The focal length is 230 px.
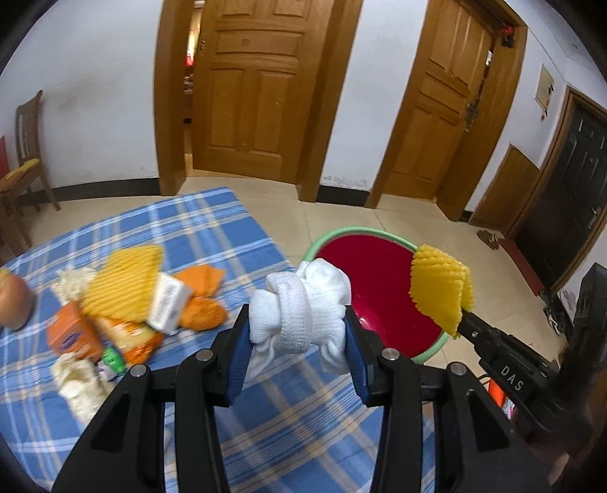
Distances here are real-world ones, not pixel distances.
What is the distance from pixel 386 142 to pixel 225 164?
107.3 cm

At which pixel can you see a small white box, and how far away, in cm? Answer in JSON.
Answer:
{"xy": [167, 300], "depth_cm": 17.9}

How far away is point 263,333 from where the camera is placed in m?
0.10

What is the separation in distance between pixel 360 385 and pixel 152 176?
1.52 metres

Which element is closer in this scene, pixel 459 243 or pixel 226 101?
pixel 226 101

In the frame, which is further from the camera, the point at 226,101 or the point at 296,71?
the point at 226,101

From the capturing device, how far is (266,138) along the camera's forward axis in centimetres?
138.1

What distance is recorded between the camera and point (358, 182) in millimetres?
1411

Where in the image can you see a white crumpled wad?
[80,379]

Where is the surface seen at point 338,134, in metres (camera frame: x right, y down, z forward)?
(0.206, -0.643, 1.160)

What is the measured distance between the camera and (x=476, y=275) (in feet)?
4.11

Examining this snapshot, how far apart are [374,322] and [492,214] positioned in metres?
2.14

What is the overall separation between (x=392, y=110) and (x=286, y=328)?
1.38 metres

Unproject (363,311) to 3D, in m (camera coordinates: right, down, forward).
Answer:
(0.152, 0.148, 0.538)

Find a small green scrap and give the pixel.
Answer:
[112,358]

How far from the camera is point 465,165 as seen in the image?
1.50 m

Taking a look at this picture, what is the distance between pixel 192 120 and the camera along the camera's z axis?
1.28 m

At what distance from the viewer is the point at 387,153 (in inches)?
49.97

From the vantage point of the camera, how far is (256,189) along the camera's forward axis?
1461mm

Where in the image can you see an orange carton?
(72, 334)

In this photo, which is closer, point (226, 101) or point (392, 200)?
point (226, 101)
